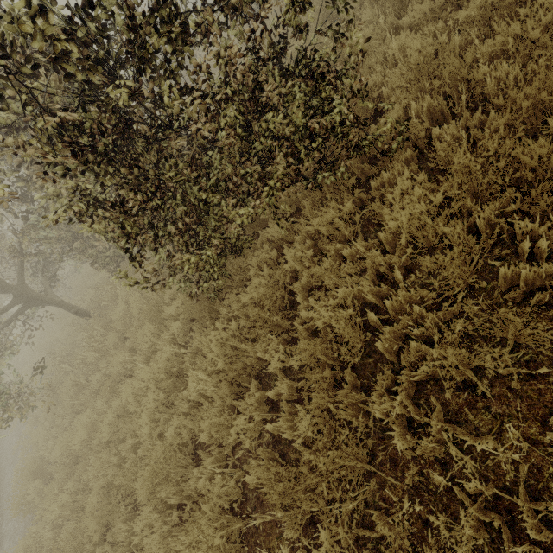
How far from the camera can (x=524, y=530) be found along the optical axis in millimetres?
1835

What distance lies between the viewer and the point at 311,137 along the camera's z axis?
3674 millimetres

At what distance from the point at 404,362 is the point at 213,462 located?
9.12 ft

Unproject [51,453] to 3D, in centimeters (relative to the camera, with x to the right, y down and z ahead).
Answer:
(-566, 444, 695)

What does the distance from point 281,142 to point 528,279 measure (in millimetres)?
2704

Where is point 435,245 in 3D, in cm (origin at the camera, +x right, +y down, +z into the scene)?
(172, -33, 299)

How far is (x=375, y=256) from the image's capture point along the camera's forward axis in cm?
330

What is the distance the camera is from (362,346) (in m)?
3.12

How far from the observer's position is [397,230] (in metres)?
3.14

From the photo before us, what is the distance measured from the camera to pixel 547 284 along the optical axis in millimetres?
2072

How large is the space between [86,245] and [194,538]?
810 cm

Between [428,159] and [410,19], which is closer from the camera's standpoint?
[428,159]

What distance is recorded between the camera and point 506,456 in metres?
2.03

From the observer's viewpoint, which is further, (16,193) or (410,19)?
(410,19)

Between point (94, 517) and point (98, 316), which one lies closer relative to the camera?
point (94, 517)

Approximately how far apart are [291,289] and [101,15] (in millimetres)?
3175

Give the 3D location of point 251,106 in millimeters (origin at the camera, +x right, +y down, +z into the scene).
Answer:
(-249, -1715, 2793)

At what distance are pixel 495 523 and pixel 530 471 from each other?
0.45m

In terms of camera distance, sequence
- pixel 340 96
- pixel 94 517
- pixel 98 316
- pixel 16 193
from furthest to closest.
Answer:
pixel 98 316, pixel 94 517, pixel 340 96, pixel 16 193

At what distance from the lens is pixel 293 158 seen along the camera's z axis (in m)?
3.04

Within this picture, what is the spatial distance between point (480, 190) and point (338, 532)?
11.2 feet

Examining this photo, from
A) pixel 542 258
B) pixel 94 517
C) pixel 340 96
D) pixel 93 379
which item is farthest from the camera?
pixel 93 379

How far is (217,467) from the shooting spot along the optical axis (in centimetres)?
362
